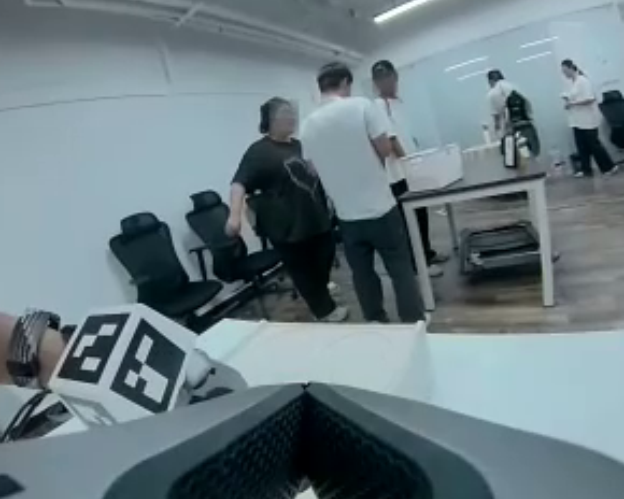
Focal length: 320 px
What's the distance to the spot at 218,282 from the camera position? 247.5 cm.
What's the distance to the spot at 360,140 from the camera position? 147.4 cm.
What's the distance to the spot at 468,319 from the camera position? 180.8 cm.
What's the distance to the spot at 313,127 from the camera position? 154.2 cm.
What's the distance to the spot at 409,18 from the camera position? 455.5 cm.
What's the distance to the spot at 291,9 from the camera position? 409.0 cm.
